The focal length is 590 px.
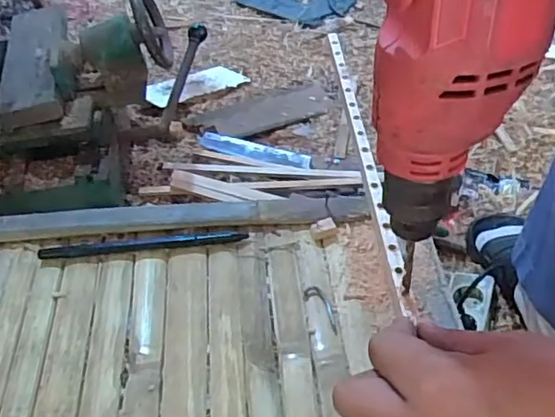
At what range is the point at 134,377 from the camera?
12.82 inches

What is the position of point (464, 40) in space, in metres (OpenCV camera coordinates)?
(0.068, -0.061, 0.213)

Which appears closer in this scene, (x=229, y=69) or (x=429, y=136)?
(x=429, y=136)

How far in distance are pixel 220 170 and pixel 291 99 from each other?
0.839ft

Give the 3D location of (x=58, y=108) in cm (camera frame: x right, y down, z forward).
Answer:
(-29.1, -13.3, 78.0)

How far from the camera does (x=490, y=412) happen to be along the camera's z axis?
0.229m

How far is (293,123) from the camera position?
1.075m

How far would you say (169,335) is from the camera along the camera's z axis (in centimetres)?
34.4

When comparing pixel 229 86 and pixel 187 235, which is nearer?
pixel 187 235

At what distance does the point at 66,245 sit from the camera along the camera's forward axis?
39.0 centimetres

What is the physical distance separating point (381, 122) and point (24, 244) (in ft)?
0.873

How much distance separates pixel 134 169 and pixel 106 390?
653 millimetres

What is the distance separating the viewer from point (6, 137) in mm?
783

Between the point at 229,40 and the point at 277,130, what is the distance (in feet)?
1.146

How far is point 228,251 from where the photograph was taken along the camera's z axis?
390mm

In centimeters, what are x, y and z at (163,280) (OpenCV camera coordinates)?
(-7.3, 4.6, 37.5)

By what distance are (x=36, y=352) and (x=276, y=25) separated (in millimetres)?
1138

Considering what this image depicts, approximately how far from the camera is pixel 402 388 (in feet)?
0.828

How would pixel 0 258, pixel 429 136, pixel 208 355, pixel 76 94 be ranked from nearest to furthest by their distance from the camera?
1. pixel 429 136
2. pixel 208 355
3. pixel 0 258
4. pixel 76 94

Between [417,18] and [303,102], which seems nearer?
[417,18]

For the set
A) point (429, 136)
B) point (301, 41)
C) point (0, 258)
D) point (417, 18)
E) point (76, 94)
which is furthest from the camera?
point (301, 41)

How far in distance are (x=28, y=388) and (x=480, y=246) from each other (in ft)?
2.111

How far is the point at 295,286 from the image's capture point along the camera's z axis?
36.7 centimetres
